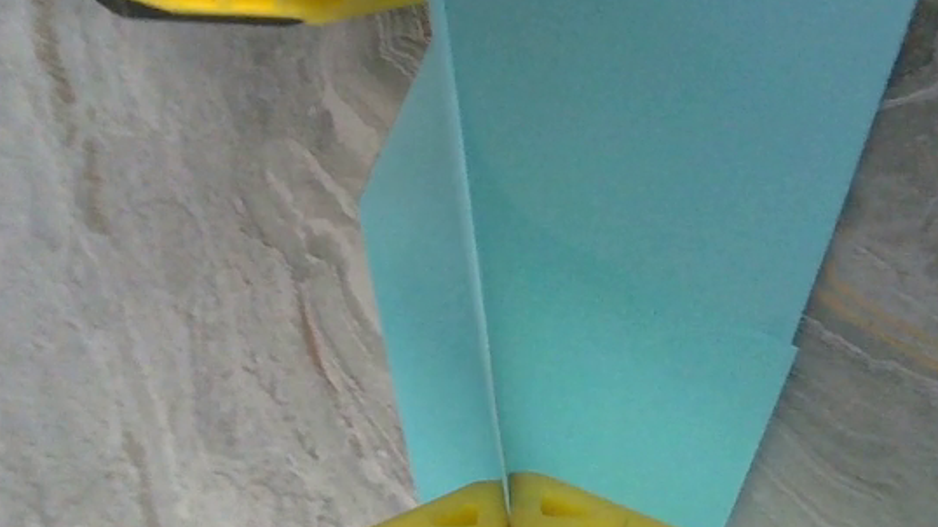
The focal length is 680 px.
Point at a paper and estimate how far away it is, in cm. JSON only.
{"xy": [672, 16], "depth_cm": 13.4}
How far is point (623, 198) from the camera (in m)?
0.125
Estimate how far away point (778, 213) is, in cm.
11.9
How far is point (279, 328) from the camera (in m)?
0.158
